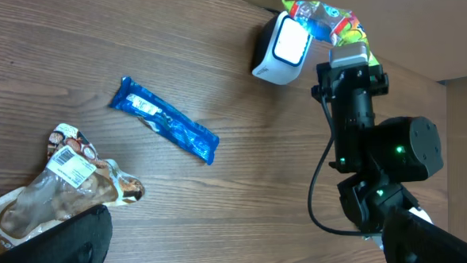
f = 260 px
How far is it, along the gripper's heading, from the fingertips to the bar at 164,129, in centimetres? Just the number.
31.6

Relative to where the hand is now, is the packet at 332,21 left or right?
right

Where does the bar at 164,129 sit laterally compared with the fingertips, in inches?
5.2 left

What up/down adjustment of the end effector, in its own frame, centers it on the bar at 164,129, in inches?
4.7 down

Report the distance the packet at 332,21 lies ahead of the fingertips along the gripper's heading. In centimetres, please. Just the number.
32.3

